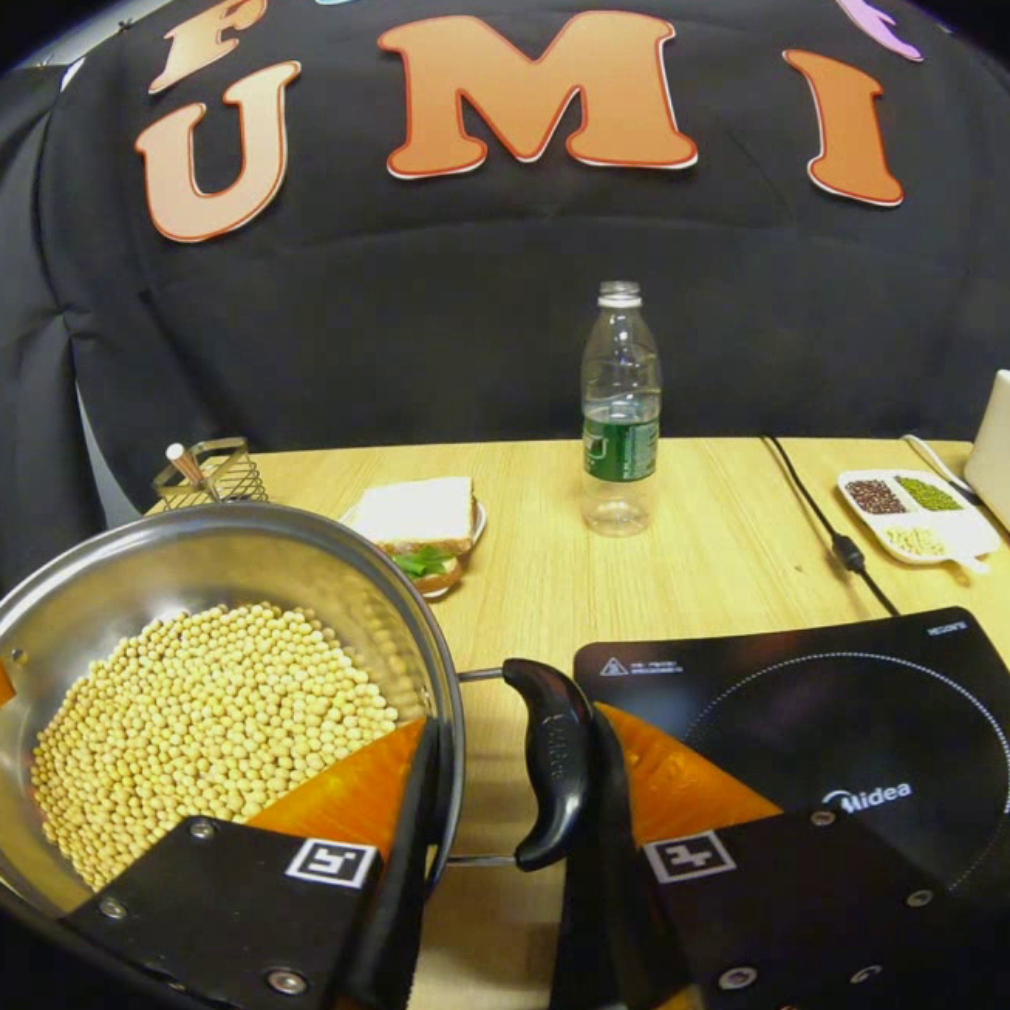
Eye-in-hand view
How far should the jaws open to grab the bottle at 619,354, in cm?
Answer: Close to 6.2 cm.
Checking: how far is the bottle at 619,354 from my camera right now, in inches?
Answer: The bottle at 619,354 sits about 13.5 in away.
